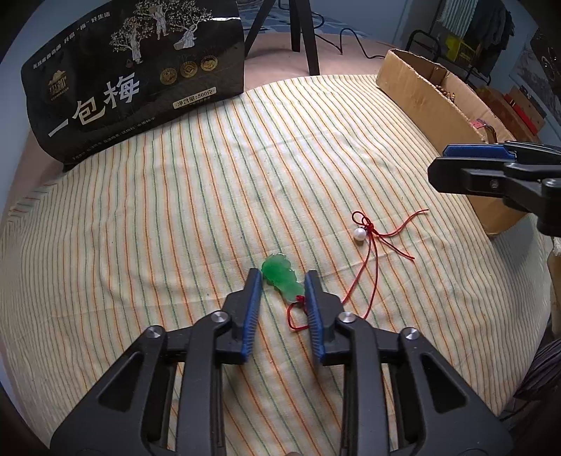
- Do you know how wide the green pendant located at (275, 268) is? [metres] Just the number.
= 0.014
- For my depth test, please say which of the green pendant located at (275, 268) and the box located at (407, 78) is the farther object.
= box
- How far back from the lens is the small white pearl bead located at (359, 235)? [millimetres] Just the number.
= 133
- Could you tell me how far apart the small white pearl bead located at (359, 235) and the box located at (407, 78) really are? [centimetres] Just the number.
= 20.1
